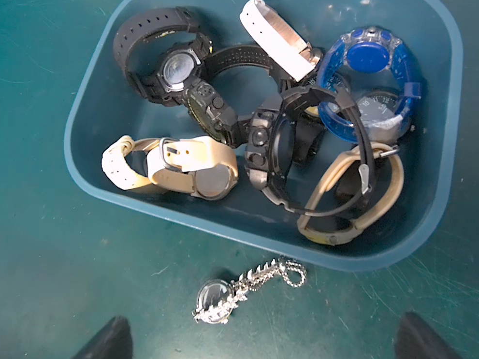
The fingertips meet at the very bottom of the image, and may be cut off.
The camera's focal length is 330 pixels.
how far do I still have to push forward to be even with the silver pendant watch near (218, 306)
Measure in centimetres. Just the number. 9
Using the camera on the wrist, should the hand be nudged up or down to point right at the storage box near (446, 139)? up
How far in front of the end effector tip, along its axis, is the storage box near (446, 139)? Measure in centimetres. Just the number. 9
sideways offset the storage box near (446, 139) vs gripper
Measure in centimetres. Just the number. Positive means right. 10
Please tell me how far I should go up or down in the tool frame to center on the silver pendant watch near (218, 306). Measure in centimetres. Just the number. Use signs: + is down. 9
